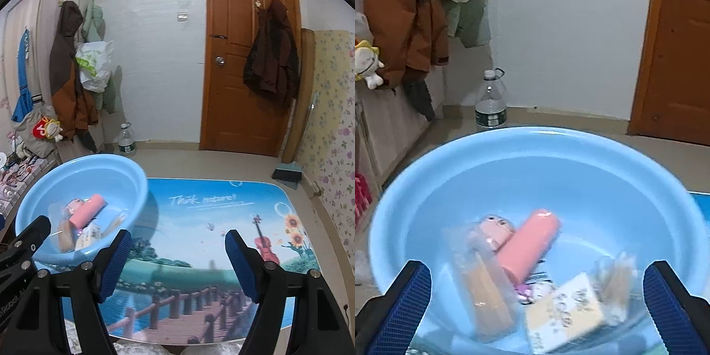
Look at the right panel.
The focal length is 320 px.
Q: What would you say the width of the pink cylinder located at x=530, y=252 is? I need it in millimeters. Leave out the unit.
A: 35
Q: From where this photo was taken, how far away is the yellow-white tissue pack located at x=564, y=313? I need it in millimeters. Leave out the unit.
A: 220
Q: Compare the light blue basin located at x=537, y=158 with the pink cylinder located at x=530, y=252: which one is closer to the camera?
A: pink cylinder
